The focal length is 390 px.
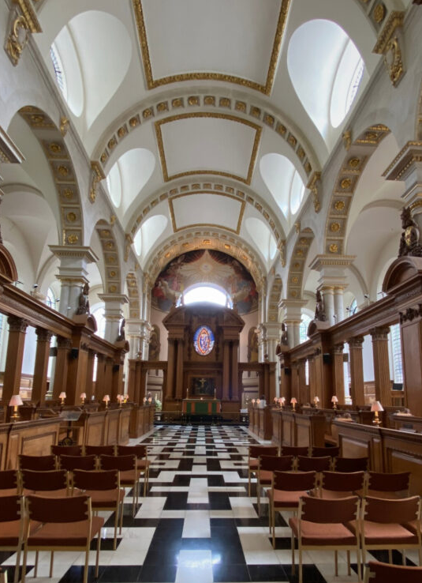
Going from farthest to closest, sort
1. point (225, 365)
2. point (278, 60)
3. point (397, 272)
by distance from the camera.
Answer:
1. point (225, 365)
2. point (278, 60)
3. point (397, 272)

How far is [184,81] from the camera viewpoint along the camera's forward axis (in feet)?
46.7

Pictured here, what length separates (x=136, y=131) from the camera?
15.3 m

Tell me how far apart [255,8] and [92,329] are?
10.4 meters

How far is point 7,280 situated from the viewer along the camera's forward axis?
7.76 metres

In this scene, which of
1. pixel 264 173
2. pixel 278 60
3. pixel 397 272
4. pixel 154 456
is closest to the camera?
pixel 397 272

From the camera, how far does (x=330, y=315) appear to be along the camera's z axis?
13.0 metres

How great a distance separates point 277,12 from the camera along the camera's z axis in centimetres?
1139

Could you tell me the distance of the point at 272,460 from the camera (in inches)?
185

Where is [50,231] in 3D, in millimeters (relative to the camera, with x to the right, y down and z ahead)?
(-7454, -2684, 18870)

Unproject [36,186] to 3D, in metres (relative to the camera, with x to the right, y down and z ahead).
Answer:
(-6.27, -3.68, 14.76)

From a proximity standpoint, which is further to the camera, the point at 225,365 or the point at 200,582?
the point at 225,365

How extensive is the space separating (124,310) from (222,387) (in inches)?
317

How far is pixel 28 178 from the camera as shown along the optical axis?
1479cm

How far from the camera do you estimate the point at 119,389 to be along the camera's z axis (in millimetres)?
17057

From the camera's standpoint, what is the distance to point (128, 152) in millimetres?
17184

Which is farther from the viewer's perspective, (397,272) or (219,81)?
(219,81)

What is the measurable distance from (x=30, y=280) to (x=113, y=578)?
1852cm

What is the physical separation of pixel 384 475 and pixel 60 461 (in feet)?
12.4

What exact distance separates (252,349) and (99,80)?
2018 centimetres

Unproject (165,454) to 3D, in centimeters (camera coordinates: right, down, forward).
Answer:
(-120, 431, 999)

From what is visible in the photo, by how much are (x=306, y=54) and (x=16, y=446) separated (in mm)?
12567
